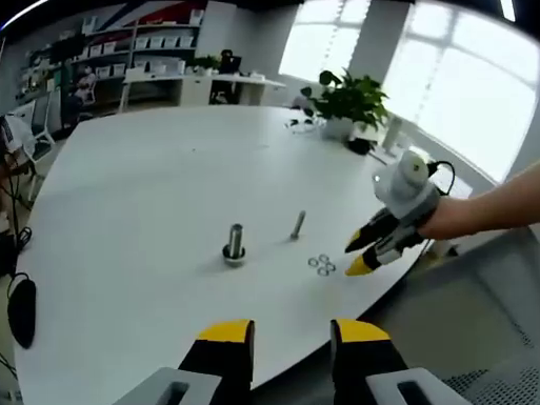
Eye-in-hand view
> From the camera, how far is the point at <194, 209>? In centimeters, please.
41.5cm
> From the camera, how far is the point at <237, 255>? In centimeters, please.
32.0cm
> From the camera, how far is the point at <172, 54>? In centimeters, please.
372.5cm
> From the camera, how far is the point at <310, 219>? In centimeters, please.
46.1cm
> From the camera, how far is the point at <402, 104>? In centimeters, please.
221.0cm
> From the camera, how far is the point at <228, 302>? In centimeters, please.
27.6cm
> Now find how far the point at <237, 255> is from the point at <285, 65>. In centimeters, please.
433.8cm
